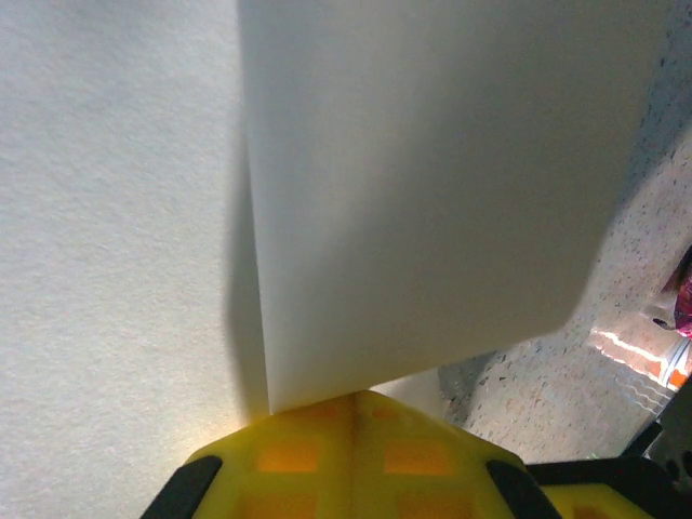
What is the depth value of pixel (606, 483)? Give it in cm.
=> Around 9.6 cm.
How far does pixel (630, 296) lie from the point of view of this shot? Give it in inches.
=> It's about 7.7 in away.
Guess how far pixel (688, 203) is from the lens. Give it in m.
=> Looks like 0.192 m.
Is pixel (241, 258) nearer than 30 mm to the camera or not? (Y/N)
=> N.
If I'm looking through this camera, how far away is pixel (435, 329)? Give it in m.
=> 0.104 m from the camera.
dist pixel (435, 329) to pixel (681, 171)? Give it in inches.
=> The distance is about 5.6 in.
